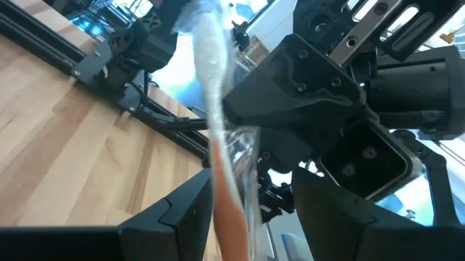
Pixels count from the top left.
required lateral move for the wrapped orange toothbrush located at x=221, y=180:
Left
